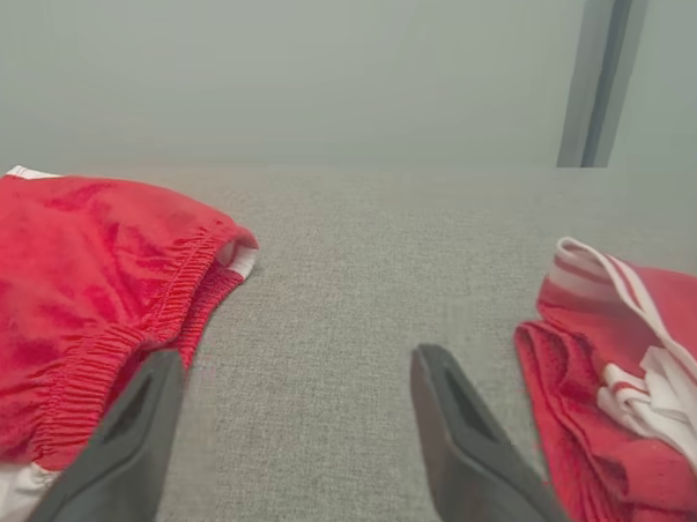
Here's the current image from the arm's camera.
**Question:** Under 30 cm from the camera, the spot at (105, 1)? Return a boolean.
**Answer:** False

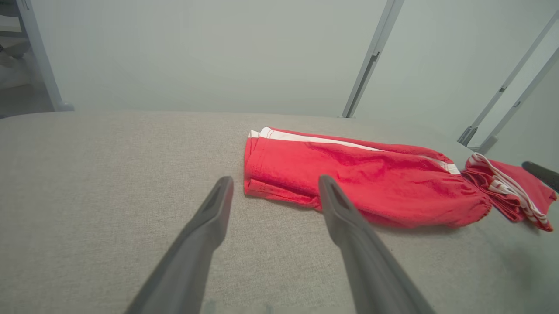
**Question:** Under 16 cm from the camera, the spot at (81, 115)? Return a boolean.
**Answer:** False

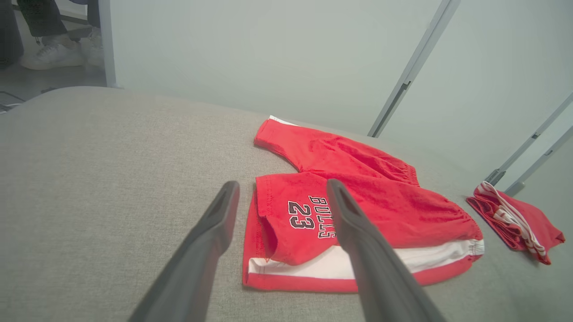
**Question:** Under 120 cm from the camera, the spot at (252, 64)? Return a boolean.
**Answer:** True

